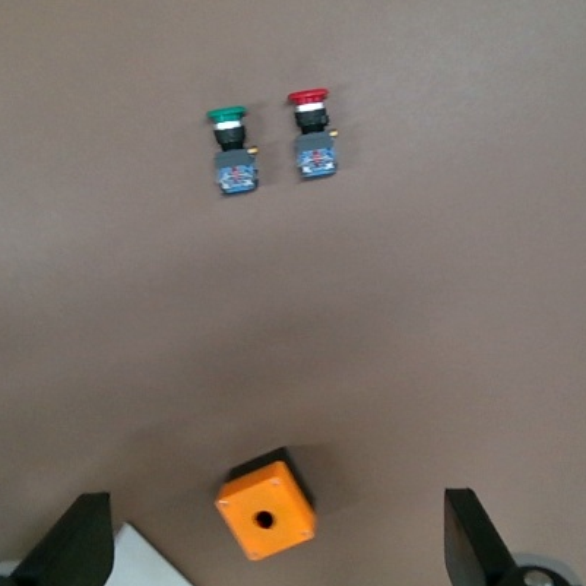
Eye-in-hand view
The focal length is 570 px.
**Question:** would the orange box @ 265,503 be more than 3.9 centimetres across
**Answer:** yes

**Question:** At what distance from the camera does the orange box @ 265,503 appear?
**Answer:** 0.574 metres

